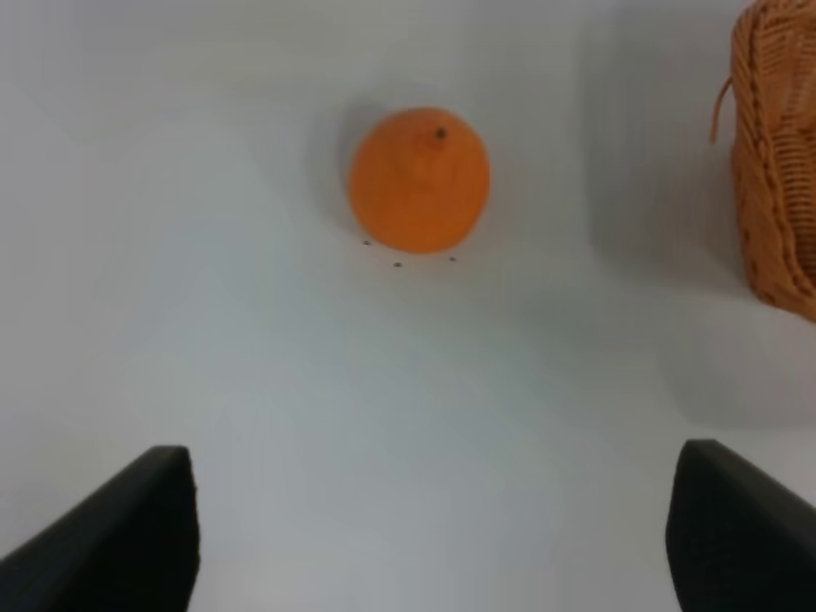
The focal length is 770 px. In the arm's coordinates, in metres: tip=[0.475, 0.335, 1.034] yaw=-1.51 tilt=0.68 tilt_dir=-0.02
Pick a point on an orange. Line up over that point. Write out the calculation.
Orange: at (421, 171)
Where the gripper would land: (383, 522)
Gap right in the picture ≈ 0.019 m
Gap up in the picture ≈ 0.179 m
Picture right, in the arm's axes = (cos(yaw), sin(yaw)) = (cos(-1.51), sin(-1.51)) = (0.061, -0.998)
Picture up, in the arm's axes = (-sin(yaw), cos(yaw)) = (0.998, 0.061)
Move = gap right * picture right + gap up * picture up = 0.019 * (0.061, -0.998) + 0.179 * (0.998, 0.061) = (0.180, -0.008) m
New position = tip + move = (0.475, 0.335) + (0.180, -0.008) = (0.655, 0.327) m
Distance to move = sqrt(0.180^2 + (-0.008)^2) = 0.180 m
Already lined up (within 0.02 m)? 0.180 >= 0.02, so no
